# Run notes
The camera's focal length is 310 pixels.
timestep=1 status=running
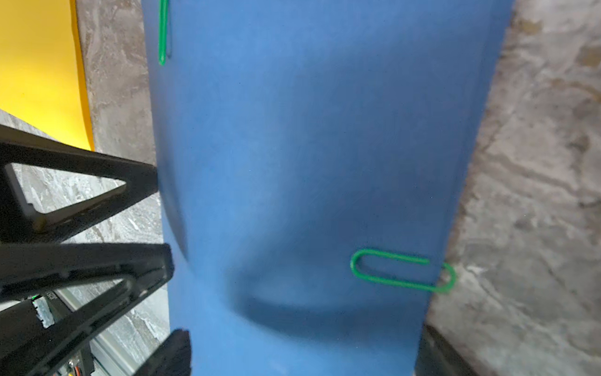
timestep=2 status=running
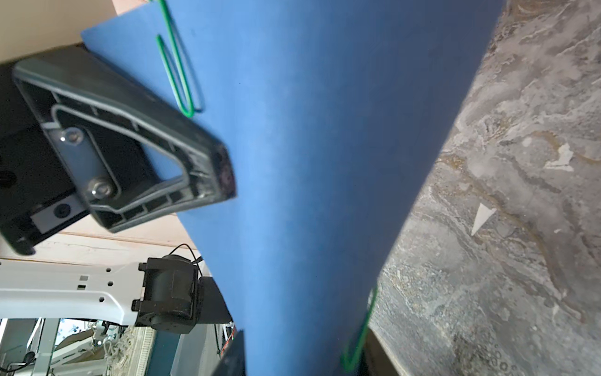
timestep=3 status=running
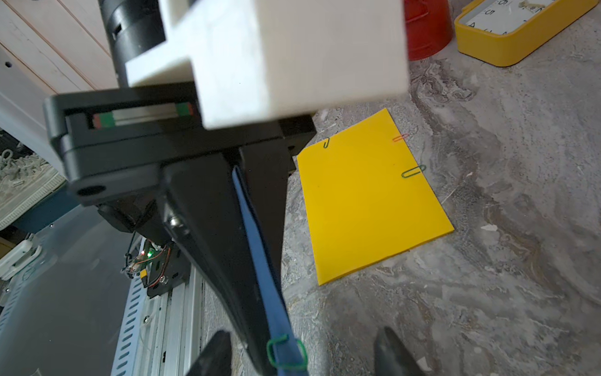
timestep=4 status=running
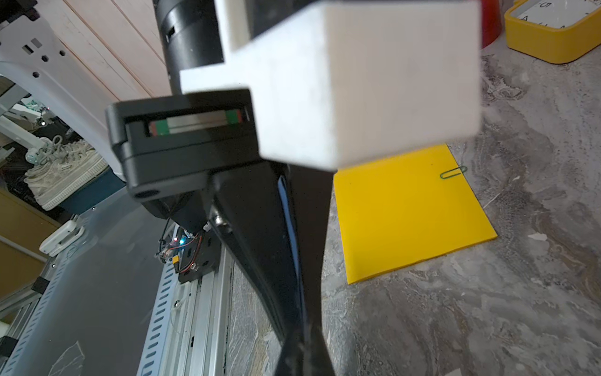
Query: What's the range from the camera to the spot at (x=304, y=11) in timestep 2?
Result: ~43 millimeters.
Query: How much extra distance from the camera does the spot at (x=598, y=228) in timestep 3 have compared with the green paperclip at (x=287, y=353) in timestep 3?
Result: ~147 millimeters.
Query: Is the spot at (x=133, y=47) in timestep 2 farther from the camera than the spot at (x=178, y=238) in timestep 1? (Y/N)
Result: N.
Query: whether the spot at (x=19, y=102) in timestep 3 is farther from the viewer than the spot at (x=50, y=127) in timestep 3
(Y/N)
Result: Y.
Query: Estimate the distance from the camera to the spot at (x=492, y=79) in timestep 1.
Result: ~69 millimeters.
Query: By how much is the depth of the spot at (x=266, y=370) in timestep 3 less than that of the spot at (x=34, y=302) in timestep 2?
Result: 243 millimeters.
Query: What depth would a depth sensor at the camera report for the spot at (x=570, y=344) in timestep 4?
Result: ~225 millimeters.
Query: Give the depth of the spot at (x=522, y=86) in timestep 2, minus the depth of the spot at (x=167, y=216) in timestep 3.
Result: 73 millimeters.
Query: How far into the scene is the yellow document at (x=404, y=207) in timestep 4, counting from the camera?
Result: ~361 millimeters.
